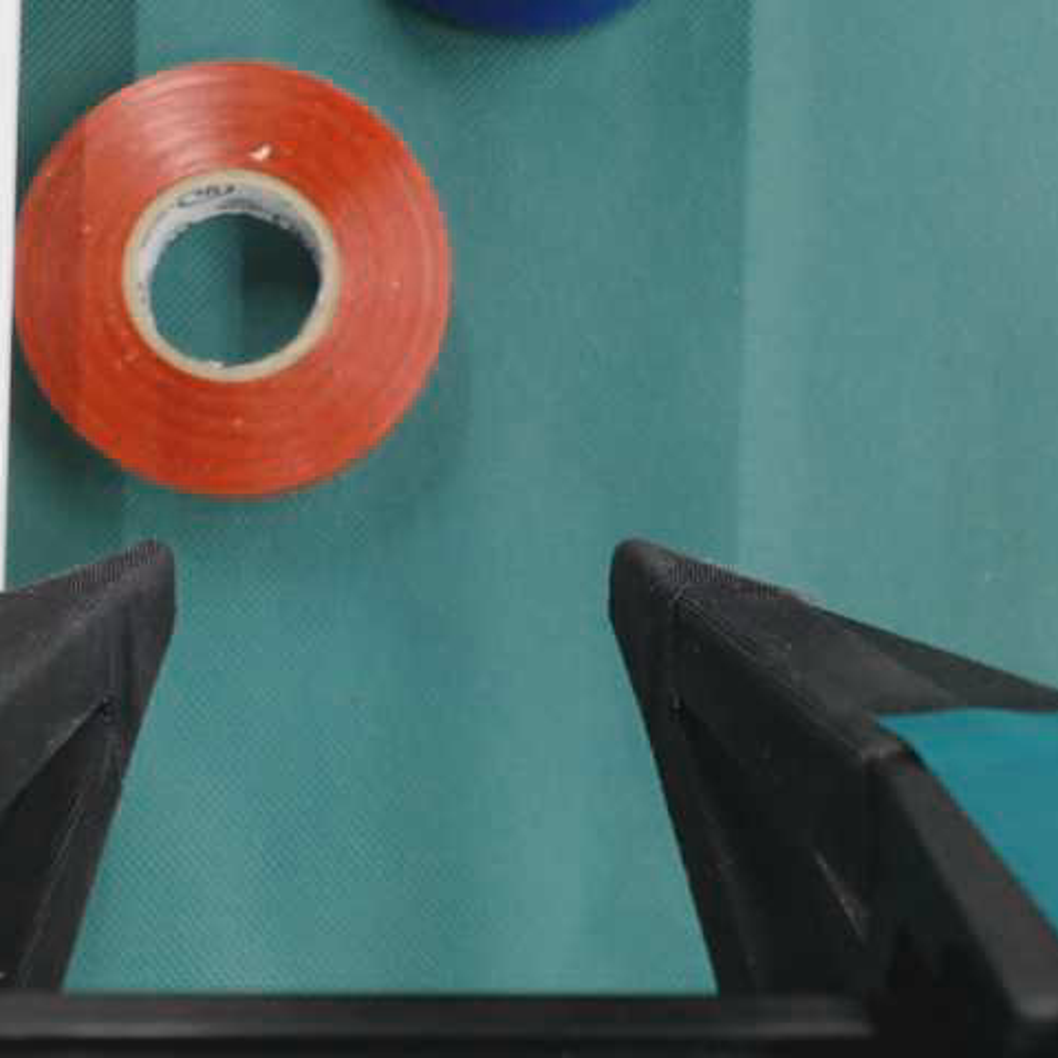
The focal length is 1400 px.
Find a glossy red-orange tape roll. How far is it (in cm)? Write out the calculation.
Pixel: (199, 142)
Endpoints: (232, 65), (232, 494)
Span in the image = 494 − 65 = 429 px
Physical span ≈ 7.4 cm
Depth = focal length × physical span / span in the image = 1400 × 7.4 / 429 = 24.1 cm
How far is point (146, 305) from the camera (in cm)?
24.5
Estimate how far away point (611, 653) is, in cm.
25.5
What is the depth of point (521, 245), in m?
0.26
